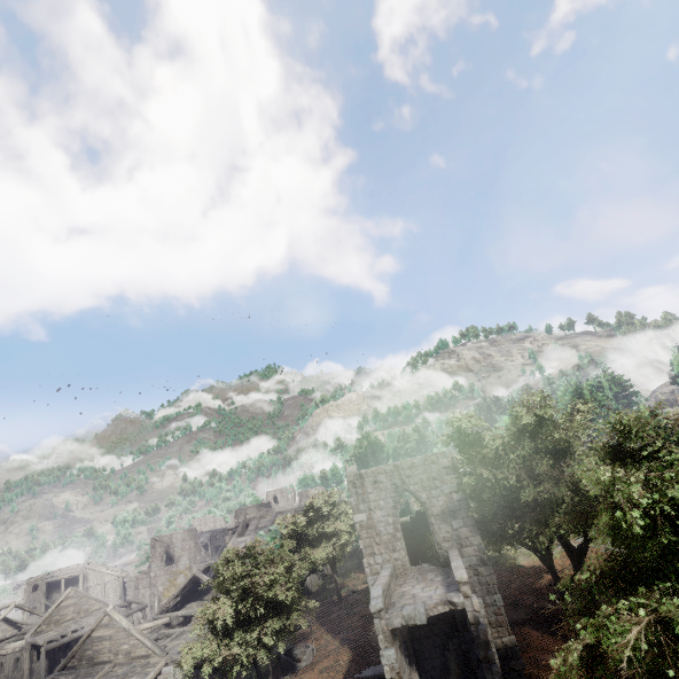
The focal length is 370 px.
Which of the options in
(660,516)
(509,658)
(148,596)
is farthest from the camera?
(148,596)

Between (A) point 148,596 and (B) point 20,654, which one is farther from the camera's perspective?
(A) point 148,596

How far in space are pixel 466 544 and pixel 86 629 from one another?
41.2m

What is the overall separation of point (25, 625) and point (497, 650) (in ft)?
190

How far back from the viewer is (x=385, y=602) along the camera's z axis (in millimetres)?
13848

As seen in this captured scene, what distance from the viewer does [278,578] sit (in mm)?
18273

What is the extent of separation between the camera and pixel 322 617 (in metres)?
27.0

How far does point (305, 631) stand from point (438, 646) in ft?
42.5

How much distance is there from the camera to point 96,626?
947 inches

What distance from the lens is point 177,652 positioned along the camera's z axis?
2278 cm

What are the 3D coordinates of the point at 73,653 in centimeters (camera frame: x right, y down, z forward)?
(-1782, 2128, 2390)

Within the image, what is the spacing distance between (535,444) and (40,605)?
70205 millimetres

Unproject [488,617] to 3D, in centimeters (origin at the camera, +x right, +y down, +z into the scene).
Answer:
(690, 1313, 1695)

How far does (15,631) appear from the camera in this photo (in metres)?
42.2

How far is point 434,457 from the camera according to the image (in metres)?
19.8

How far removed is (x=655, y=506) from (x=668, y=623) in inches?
72.5

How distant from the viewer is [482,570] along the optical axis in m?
17.6

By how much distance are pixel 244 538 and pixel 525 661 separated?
3284 centimetres

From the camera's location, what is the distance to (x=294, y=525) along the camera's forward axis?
2924cm

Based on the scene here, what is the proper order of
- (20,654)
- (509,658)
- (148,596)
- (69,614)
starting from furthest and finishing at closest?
(148,596)
(69,614)
(20,654)
(509,658)

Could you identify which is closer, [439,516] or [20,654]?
[439,516]

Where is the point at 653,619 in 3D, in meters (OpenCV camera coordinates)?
(4.50, 4.08, 5.27)

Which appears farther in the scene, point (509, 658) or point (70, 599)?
point (70, 599)
